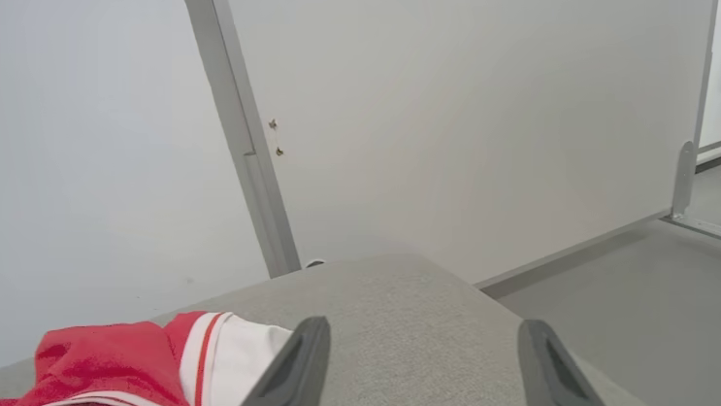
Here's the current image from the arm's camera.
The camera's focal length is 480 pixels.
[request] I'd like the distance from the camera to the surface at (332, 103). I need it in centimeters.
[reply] 68.8 cm
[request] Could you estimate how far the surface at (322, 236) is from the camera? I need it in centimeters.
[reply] 73.3 cm
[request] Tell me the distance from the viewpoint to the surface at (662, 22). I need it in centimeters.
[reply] 88.7 cm
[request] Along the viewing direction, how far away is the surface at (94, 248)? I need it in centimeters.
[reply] 59.8 cm
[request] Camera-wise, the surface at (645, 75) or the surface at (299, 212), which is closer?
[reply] The surface at (299, 212)
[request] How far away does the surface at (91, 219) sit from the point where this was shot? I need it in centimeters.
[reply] 58.9 cm
